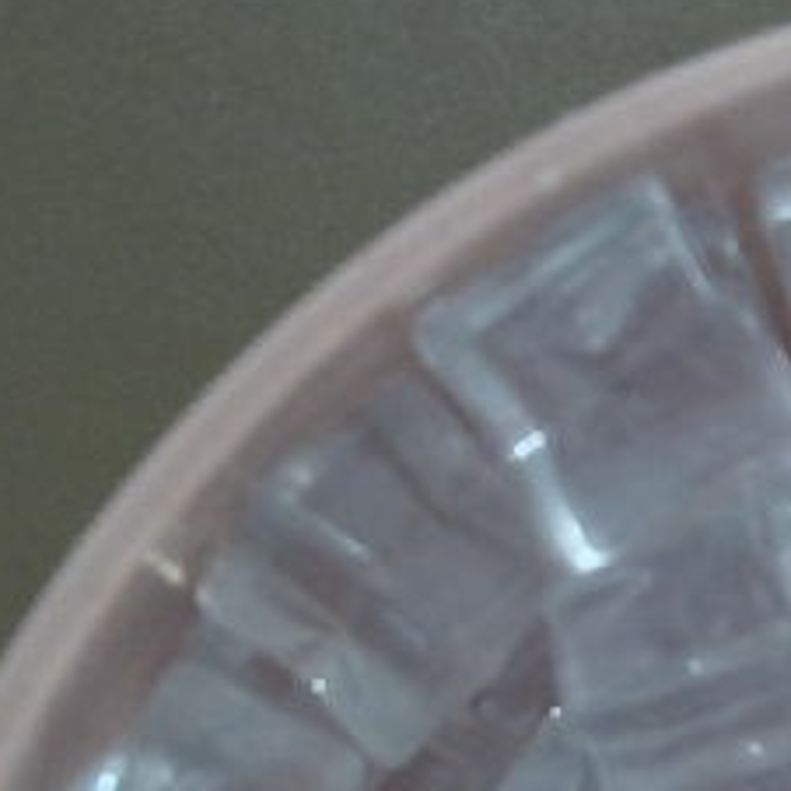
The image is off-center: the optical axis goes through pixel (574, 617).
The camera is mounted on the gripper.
**Express the location of the ice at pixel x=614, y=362 relative to the camera as a 3D vector in cm, with the axes being x forward, y right, z down.**
17.5, 0.4, -2.8

